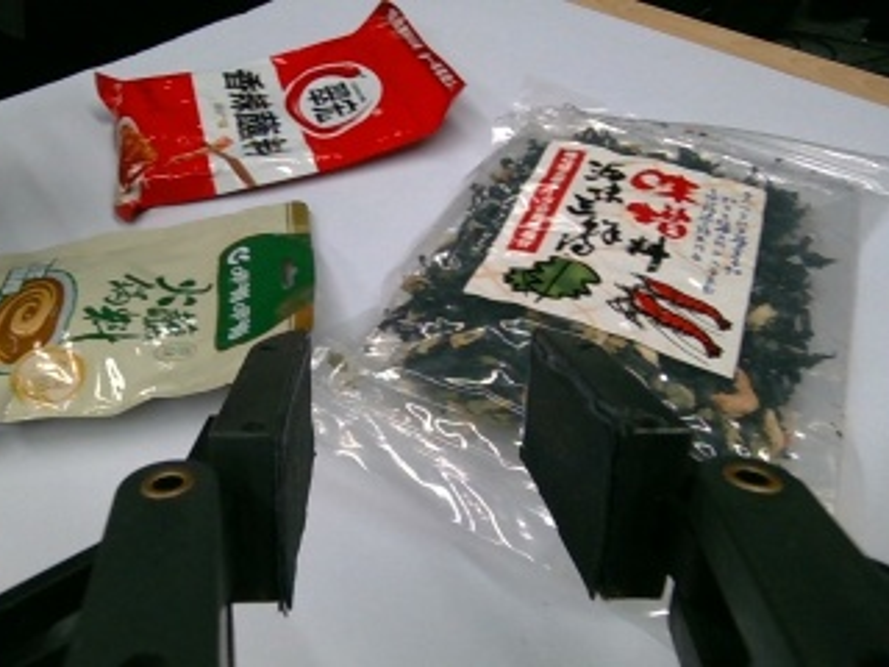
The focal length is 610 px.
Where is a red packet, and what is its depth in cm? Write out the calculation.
Position in the image: (268, 120)
Edge pixels: (117, 147), (443, 64)
Apparent size = sqrt((443 - 117)^2 + (147 - 64)^2) = 336 px
Physical size ≈ 20.3 cm
Distance from the camera = focal length * physical size / apparent size = 610 * 20.3 / 336 = 36.9 cm
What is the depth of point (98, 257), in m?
0.310
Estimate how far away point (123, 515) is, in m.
0.062
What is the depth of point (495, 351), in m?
0.221
